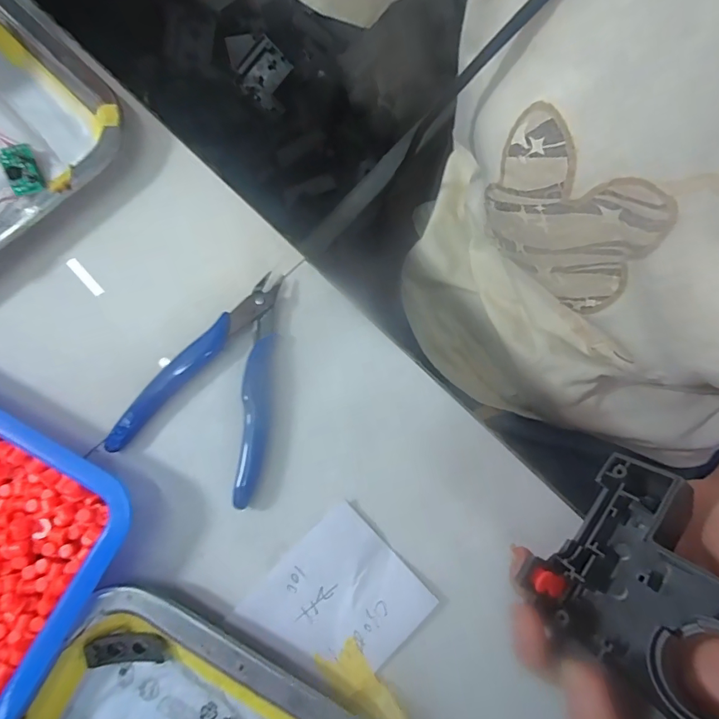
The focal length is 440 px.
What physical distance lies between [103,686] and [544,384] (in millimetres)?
311

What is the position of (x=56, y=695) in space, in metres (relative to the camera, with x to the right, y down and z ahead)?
(-0.136, 0.150, 0.198)

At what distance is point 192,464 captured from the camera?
23.5 centimetres

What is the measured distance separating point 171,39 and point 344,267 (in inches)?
16.71

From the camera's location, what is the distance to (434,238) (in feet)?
1.199

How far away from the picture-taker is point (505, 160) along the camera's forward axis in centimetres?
22.1

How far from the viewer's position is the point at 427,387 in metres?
0.243

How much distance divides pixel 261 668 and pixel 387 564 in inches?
2.76

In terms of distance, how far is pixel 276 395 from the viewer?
24.1cm

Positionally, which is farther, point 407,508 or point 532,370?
point 532,370

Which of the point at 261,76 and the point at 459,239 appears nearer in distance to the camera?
the point at 459,239

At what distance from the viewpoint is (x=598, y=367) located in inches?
11.94

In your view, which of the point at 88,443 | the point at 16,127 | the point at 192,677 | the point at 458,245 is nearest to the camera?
the point at 192,677

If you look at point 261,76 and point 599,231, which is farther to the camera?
point 261,76

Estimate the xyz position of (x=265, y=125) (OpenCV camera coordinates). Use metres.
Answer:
(-0.136, -0.339, 0.644)

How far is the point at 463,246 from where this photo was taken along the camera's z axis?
14.43 inches

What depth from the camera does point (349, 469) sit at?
0.765 feet

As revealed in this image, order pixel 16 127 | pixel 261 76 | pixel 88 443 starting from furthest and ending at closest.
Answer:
1. pixel 261 76
2. pixel 16 127
3. pixel 88 443

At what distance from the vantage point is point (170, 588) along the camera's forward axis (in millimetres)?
217

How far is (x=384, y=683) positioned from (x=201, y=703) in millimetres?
85

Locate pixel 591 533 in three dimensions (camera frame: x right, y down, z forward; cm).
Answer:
(9.6, 7.2, 18.3)

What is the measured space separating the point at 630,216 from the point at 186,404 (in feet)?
0.768
